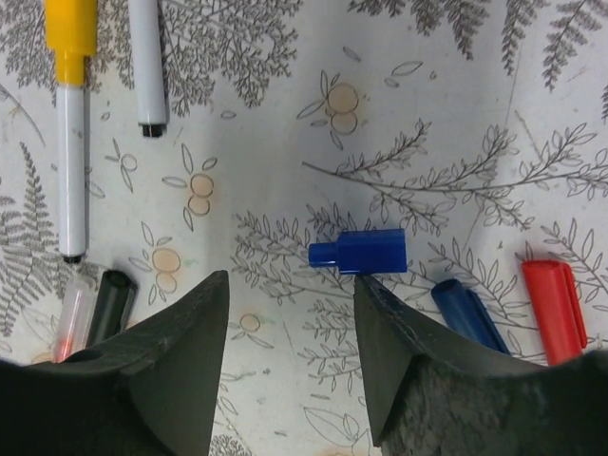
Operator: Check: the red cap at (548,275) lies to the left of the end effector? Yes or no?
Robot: no
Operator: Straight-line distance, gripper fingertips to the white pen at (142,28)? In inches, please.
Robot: 3.9 in
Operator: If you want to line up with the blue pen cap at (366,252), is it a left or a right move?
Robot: right
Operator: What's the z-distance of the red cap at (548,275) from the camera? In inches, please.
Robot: 5.0 in
